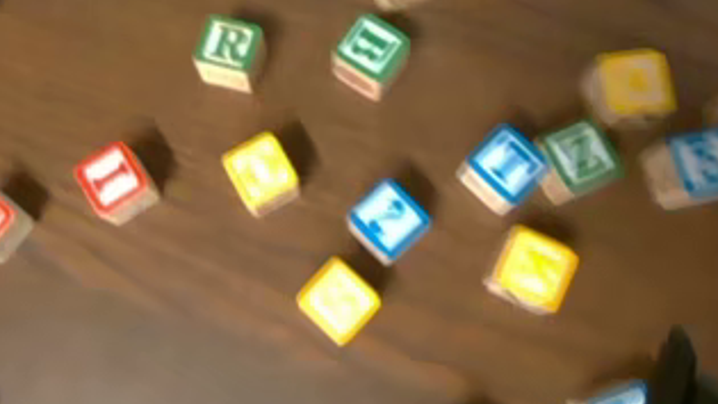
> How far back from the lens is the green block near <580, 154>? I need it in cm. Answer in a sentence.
The distance from the camera to the green block near <580, 154> is 36.7 cm.
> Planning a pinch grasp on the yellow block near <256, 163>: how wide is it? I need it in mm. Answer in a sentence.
The real-world width of the yellow block near <256, 163> is close to 30 mm.
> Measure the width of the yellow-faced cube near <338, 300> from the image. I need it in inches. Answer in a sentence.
The real width of the yellow-faced cube near <338, 300> is roughly 1.3 in.
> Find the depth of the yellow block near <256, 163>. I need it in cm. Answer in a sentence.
Seen from the camera, the yellow block near <256, 163> lies at a depth of 38.3 cm.
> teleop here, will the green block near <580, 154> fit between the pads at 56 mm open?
Yes.
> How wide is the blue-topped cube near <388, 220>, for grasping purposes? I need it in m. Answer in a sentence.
The blue-topped cube near <388, 220> measures 0.035 m across.
